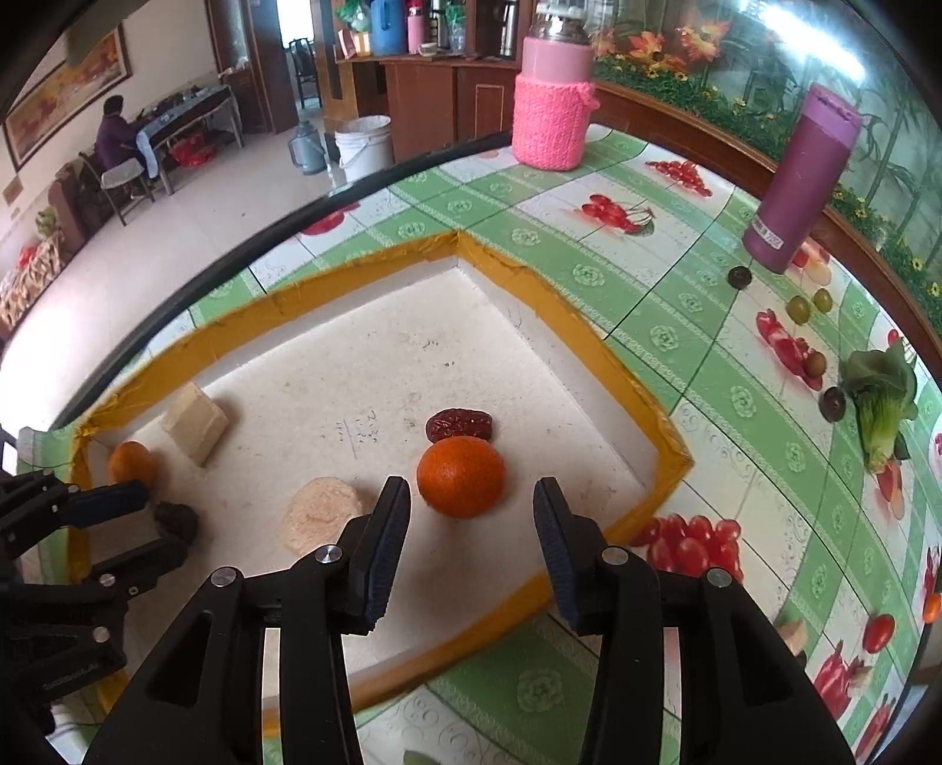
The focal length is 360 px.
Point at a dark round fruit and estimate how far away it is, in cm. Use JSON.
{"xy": [176, 520], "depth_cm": 12.7}
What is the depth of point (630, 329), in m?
0.21
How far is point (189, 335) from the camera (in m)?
0.15
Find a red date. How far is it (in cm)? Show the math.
Pixel: (460, 424)
Opposite edges: (425, 426), (492, 424)
Span in the image = √((492 − 425)² + (426 − 424)²) = 67 px
Physical span ≈ 3.1 cm
Distance from the camera = focal length × physical span / span in the image = 360 × 3.1 / 67 = 16.7 cm
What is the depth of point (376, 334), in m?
0.20
